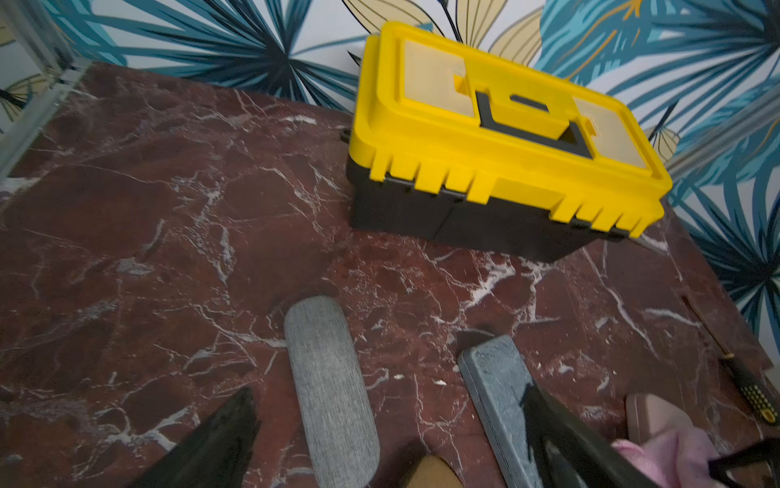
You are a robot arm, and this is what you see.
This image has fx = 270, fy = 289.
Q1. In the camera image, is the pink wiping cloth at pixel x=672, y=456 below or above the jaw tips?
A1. Below

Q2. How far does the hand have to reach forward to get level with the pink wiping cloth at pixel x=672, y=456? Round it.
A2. 10 cm

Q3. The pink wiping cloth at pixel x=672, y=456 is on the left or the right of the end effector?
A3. Right

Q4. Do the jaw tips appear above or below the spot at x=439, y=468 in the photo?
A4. Above

